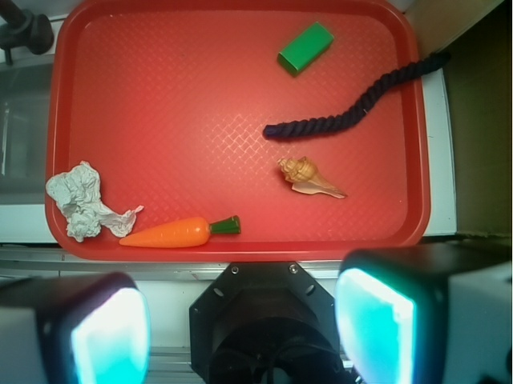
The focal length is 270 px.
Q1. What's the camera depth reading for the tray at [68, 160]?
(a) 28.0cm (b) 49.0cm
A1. a

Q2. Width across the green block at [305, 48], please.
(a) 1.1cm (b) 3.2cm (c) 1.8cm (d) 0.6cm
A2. b

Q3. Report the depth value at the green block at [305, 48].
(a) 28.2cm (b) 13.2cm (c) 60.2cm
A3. a

